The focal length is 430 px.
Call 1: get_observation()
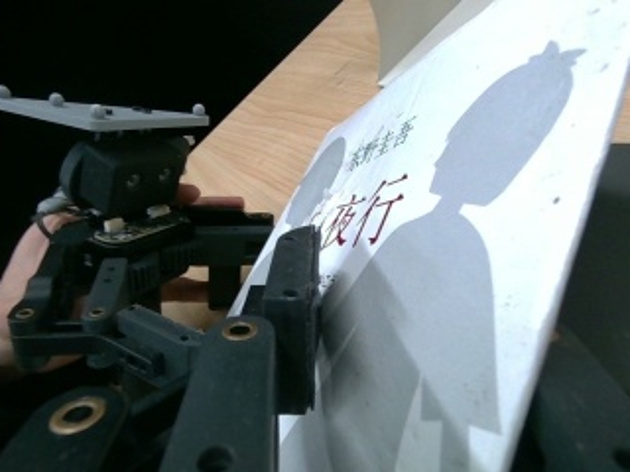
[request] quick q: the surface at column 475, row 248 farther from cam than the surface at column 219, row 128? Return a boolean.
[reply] False
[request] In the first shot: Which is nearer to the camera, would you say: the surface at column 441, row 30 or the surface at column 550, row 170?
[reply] surface at column 550, row 170
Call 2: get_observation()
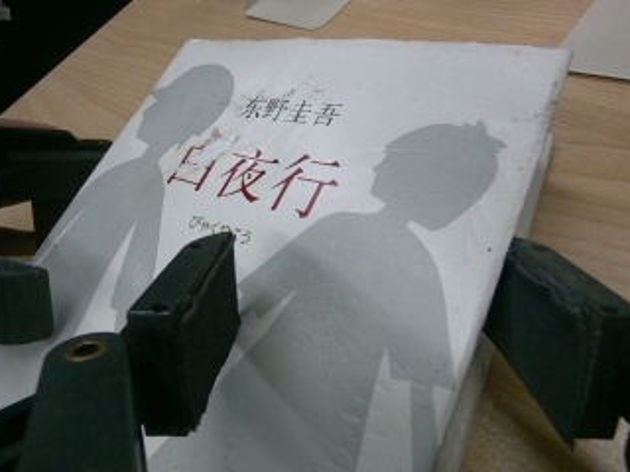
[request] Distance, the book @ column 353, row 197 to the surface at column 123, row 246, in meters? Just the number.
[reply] 0.077
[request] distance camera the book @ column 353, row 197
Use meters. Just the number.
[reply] 0.104
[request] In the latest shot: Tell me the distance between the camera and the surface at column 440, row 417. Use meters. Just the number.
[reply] 0.075
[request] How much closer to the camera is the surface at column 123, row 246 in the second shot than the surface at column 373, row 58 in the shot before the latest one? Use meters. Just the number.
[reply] 0.240
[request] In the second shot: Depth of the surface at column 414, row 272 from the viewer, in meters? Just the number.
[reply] 0.089
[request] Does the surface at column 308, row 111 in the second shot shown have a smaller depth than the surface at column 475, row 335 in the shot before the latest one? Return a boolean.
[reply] False
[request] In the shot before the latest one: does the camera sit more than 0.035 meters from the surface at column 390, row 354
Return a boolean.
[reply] True
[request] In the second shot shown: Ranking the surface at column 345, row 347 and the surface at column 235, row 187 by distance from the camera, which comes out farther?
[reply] surface at column 235, row 187
